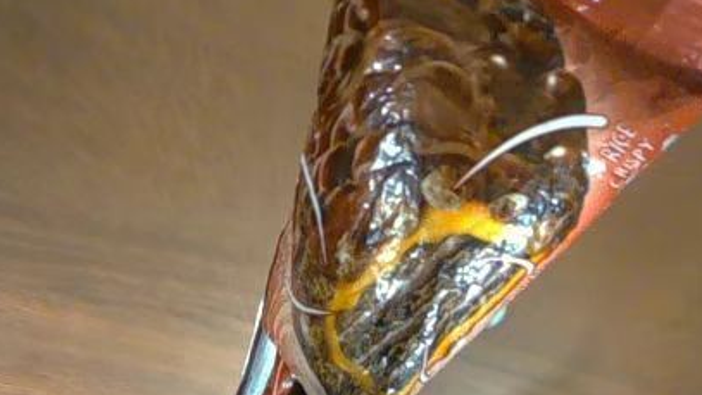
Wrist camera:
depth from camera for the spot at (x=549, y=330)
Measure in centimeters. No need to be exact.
I'd estimate 44 centimeters.
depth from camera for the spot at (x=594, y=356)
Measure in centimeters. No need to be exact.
I'd estimate 46 centimeters.
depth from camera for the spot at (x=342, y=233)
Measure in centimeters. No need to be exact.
I'd estimate 8 centimeters.
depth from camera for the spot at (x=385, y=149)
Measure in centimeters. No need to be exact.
I'd estimate 7 centimeters.
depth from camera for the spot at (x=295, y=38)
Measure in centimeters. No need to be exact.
I'd estimate 36 centimeters.
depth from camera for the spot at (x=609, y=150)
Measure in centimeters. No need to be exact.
I'd estimate 8 centimeters.
